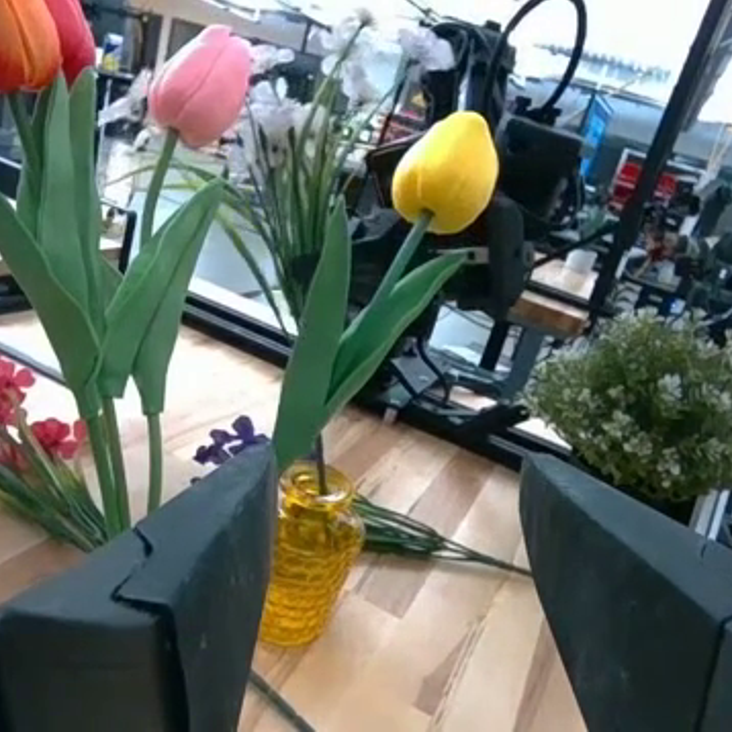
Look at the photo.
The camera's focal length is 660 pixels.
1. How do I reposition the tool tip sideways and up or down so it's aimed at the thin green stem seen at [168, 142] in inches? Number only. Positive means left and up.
[+3.0, +2.0]
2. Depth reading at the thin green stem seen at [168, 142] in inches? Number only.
9.6
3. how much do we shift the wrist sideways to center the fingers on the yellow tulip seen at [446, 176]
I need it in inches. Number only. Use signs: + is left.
-0.8
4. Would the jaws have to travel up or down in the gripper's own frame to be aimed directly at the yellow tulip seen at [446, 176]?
up
